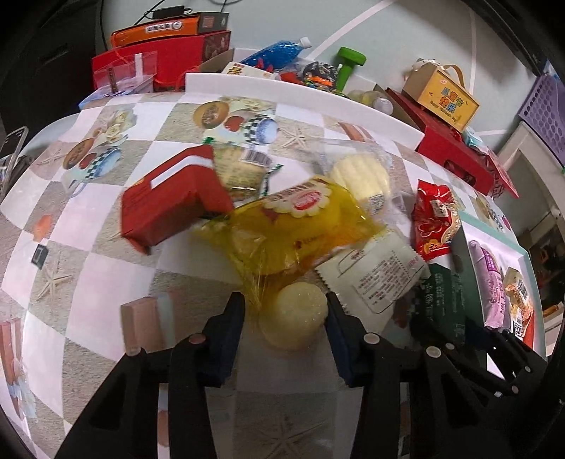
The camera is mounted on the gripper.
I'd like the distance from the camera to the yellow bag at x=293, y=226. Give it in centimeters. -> 11.5
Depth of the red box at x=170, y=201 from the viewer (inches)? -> 4.4
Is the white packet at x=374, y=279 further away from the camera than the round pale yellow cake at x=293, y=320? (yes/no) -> yes
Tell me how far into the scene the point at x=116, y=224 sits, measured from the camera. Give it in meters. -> 0.131
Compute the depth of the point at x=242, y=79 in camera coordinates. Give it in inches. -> 9.5
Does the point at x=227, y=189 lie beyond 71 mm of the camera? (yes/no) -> yes
